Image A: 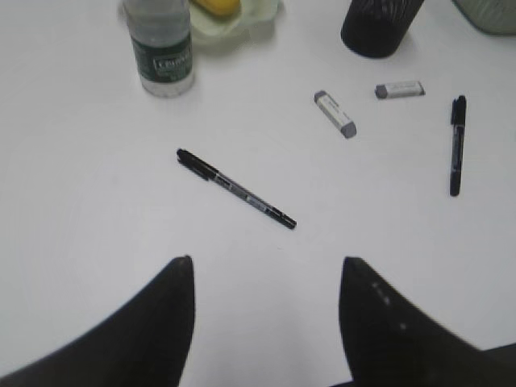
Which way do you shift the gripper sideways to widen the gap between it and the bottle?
right
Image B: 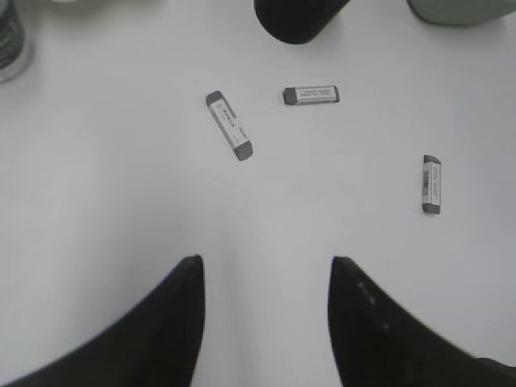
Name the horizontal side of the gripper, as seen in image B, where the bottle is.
right
